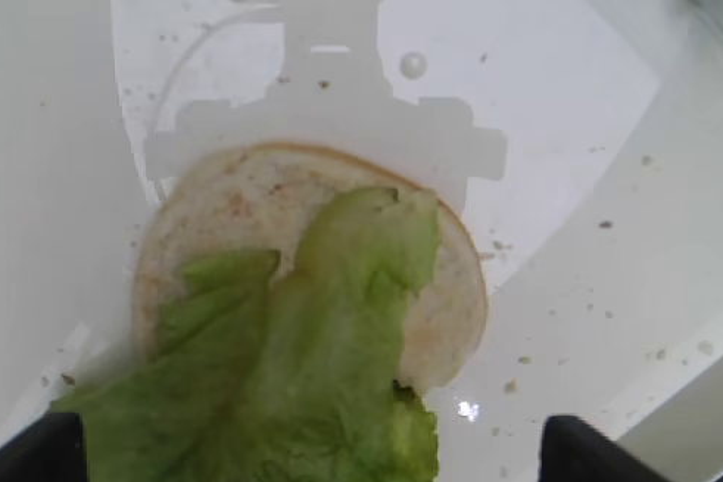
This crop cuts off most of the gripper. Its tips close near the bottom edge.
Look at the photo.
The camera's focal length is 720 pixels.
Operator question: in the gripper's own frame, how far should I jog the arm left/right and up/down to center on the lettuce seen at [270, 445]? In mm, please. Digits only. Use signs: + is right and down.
-11, 33
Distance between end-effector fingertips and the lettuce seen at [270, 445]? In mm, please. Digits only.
64
